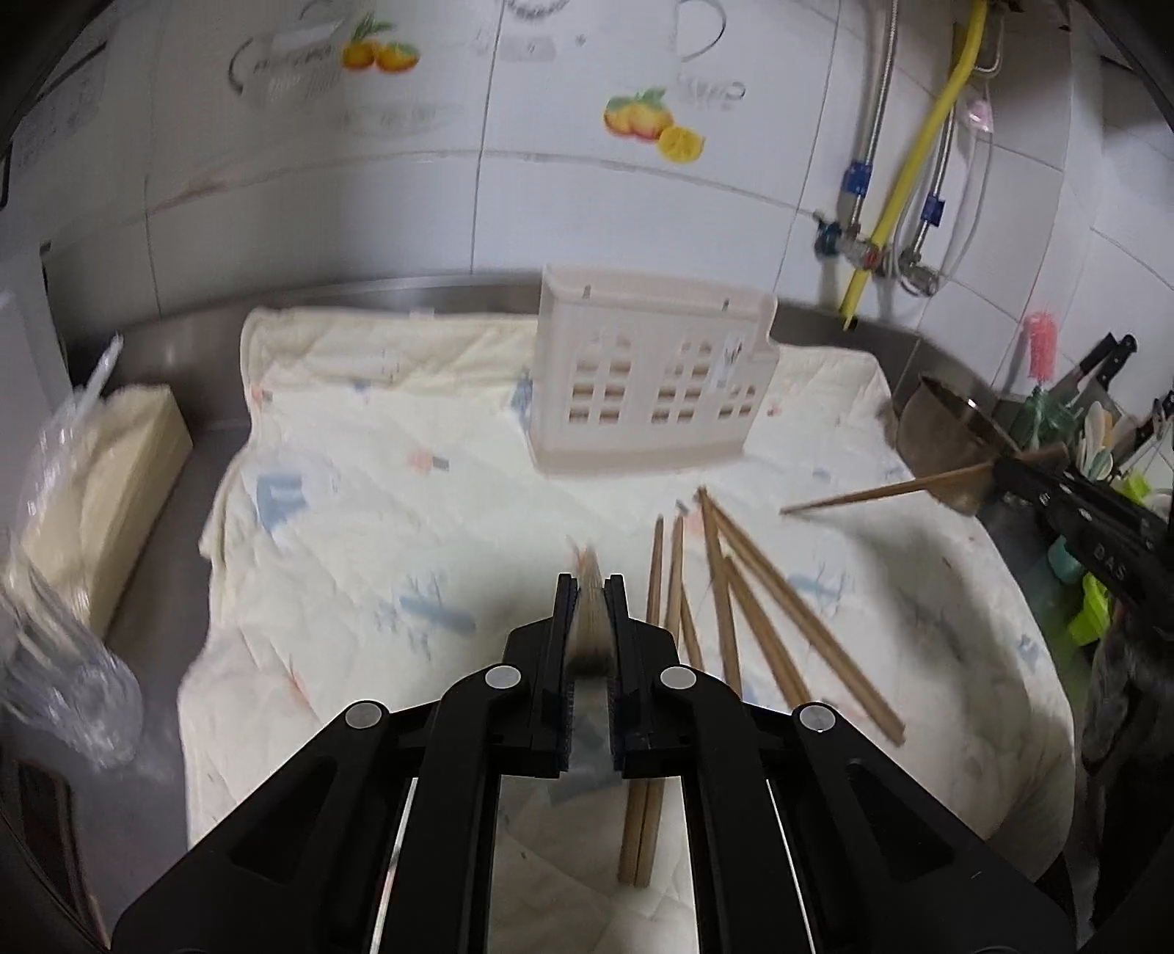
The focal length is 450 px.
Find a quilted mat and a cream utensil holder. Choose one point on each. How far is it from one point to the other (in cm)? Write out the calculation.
Quilted mat: pixel (367, 529), depth ~ 27.2 cm
Cream utensil holder: pixel (654, 375), depth ~ 30.4 cm
Difference across the image ~ 21.7 cm
Depth difference = 30.4 - 27.2 = 3.2 cm
Straight-line distance = sqrt(difference across the image**2 + depth difference**2) = sqrt(21.7**2 + 3.2**2) = 21.9 cm
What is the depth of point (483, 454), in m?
0.348
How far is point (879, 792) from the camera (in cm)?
4.2
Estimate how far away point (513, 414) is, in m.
0.392
